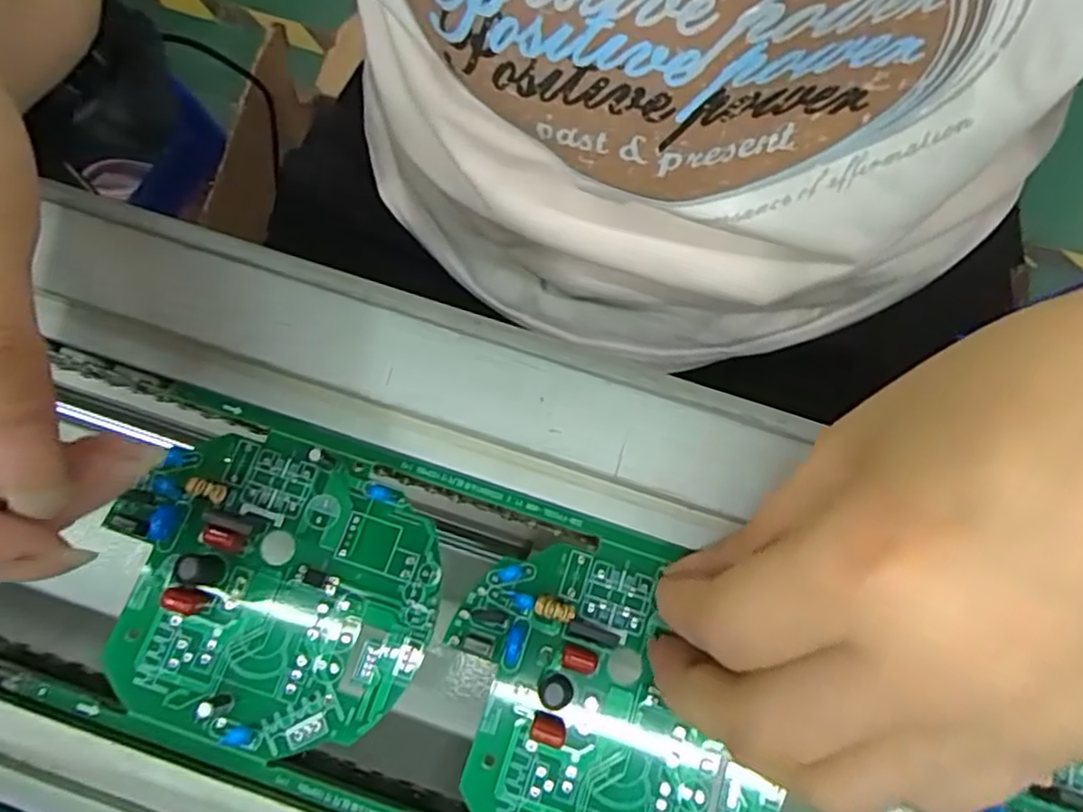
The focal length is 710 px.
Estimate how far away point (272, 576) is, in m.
0.198
